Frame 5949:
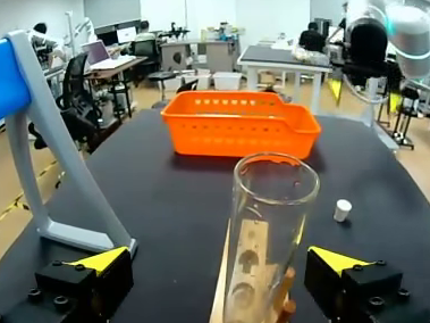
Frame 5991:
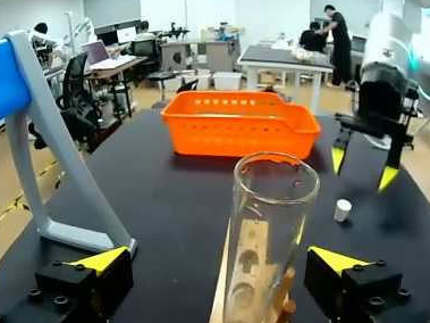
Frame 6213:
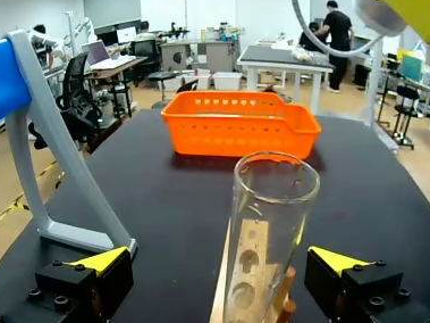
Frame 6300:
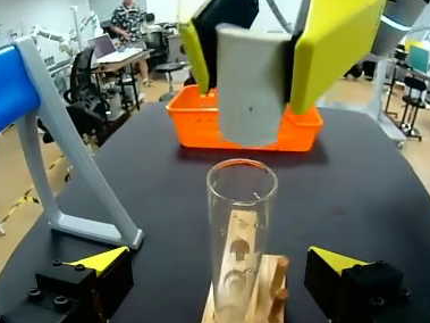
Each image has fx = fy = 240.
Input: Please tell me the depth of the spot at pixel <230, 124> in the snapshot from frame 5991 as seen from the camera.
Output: ~413 millimetres
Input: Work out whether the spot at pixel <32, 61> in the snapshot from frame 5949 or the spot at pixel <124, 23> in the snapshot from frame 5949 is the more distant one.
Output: The spot at pixel <124, 23> in the snapshot from frame 5949
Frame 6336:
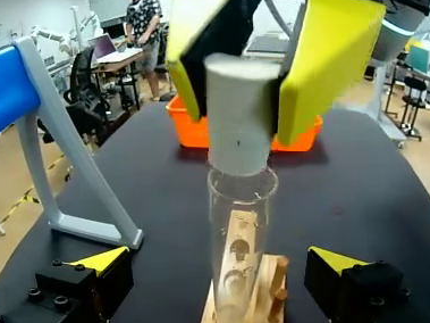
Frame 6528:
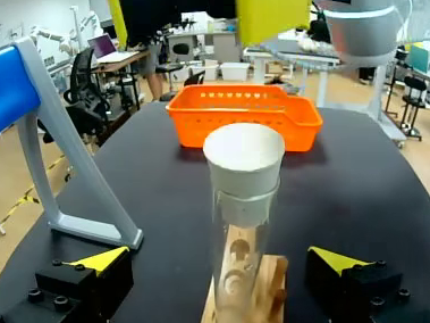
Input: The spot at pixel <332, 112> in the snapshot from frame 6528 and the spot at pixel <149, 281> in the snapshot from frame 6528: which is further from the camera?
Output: The spot at pixel <332, 112> in the snapshot from frame 6528
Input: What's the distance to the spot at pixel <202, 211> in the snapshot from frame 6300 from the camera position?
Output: ~341 millimetres
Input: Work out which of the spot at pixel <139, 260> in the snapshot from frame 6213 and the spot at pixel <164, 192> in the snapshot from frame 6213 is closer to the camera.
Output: The spot at pixel <139, 260> in the snapshot from frame 6213
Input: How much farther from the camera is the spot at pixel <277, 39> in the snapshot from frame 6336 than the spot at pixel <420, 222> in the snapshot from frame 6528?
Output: 1951 millimetres
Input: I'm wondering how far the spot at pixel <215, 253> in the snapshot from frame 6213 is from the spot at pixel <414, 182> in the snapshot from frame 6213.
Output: ~421 millimetres
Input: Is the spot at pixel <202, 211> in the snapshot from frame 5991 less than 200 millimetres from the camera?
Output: No
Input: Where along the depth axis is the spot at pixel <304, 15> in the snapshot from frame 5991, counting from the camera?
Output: ~4143 millimetres
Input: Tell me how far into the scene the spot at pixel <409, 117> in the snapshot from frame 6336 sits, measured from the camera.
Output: ~2180 millimetres
